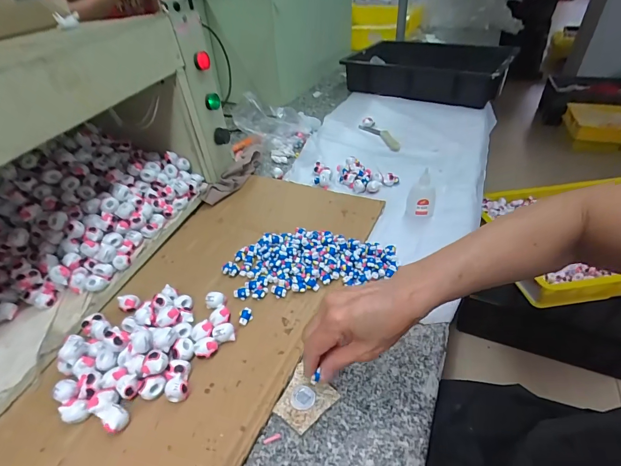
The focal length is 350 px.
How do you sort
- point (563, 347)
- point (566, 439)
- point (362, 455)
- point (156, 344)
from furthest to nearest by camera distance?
point (563, 347), point (156, 344), point (362, 455), point (566, 439)

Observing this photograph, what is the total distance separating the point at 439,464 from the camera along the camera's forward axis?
1.370 ft

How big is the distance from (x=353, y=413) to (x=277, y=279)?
193 millimetres

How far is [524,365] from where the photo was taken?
1.162 m

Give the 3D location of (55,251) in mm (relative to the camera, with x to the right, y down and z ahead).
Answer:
(-365, 27, 500)

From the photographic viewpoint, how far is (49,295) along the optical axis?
1.533 ft

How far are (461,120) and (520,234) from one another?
69.3 centimetres

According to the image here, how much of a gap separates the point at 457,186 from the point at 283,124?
0.425 m

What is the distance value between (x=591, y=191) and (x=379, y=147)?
0.511 m

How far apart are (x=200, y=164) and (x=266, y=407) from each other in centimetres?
45.3

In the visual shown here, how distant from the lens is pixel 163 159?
63.8 cm

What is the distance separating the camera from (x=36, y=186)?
1.702ft

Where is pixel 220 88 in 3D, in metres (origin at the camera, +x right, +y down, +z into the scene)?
(-0.296, -0.475, 1.152)

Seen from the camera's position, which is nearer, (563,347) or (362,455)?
(362,455)

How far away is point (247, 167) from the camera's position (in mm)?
724

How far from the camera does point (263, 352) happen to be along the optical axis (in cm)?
40.8

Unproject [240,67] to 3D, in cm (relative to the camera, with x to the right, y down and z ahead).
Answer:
(-22.6, -52.9, 111.9)

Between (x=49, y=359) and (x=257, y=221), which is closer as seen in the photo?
(x=49, y=359)

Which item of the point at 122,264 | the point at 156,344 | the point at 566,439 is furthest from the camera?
the point at 122,264

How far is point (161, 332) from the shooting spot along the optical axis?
398mm

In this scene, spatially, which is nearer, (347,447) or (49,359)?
(347,447)

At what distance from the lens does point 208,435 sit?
33.9cm

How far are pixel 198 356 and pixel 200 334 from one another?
2.7cm
